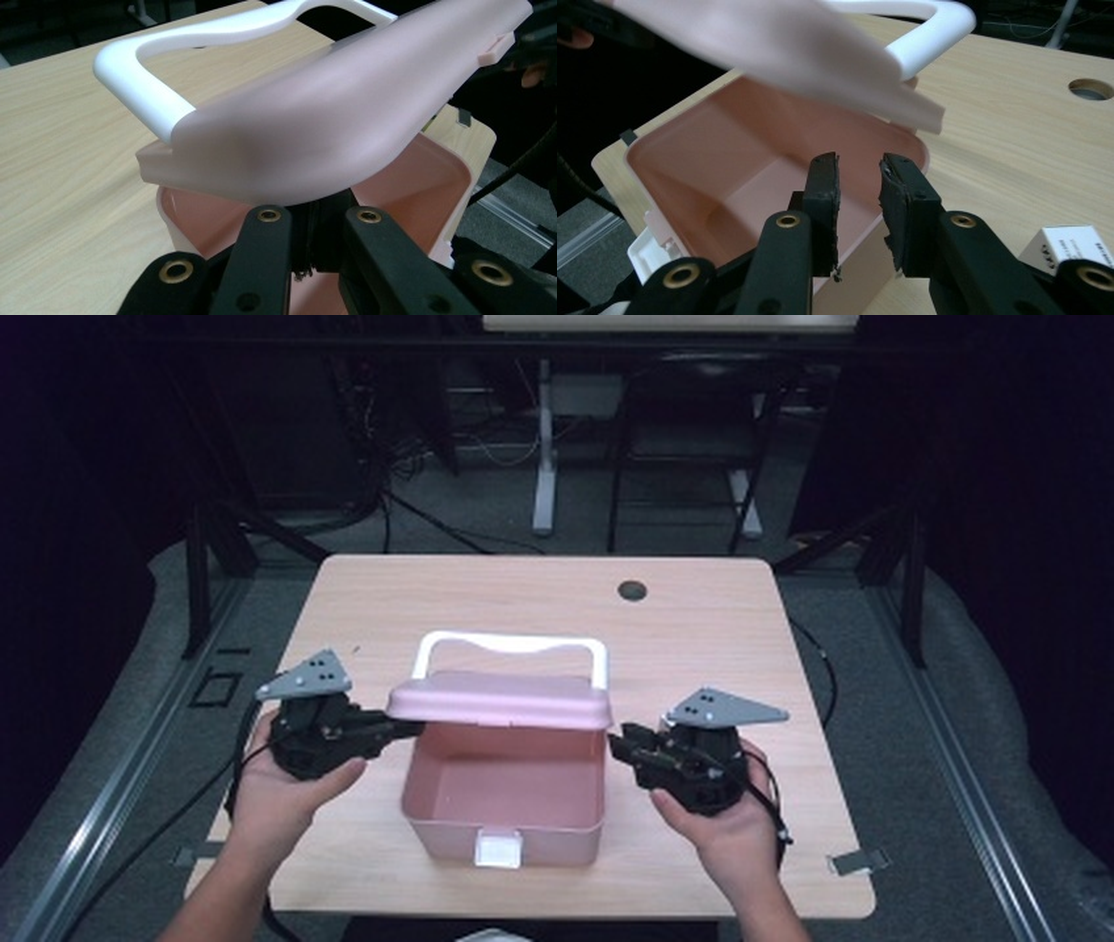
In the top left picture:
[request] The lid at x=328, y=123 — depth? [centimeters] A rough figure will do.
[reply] Approximately 7 centimeters.
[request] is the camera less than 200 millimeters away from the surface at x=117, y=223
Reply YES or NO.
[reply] NO
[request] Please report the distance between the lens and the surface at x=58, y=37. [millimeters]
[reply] I'd estimate 1475 millimeters.
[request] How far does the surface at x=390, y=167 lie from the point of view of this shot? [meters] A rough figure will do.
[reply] Roughly 0.30 meters from the viewpoint.
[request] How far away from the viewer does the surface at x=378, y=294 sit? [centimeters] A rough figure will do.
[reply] About 6 centimeters.
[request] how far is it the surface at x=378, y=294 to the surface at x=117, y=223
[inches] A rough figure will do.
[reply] Roughly 12 inches in a straight line.
